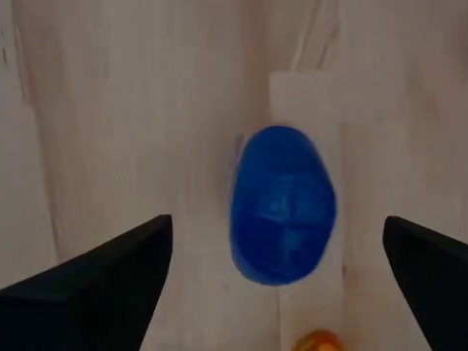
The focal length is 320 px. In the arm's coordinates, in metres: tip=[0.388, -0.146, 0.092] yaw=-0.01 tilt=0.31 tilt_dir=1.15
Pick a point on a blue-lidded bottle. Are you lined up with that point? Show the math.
Blue-lidded bottle: pixel (283, 205)
Spot straight below the gripper: (283, 231)
Offset right in the image ~ -0.001 m
Offset up in the image ~ 0.009 m
Image right, in the arm's axes = (cos(yaw), sin(yaw)) = (cos(-0.01), sin(-0.01)) = (1.000, -0.010)
Image up, in the arm's axes = (-sin(yaw), cos(yaw)) = (0.010, 1.000)
Move = offset right * image right + offset up * image up = -0.001 * (1.000, -0.010) + 0.009 * (0.010, 1.000) = (-0.001, 0.009) m
New position = tip + move = (0.388, -0.146) + (-0.001, 0.009) = (0.387, -0.137) m
Length of the move = sqrt((-0.001)**2 + 0.009**2) = 0.009 m
Lined up (within 0.02 m)? 0.009 < 0.02, so yes
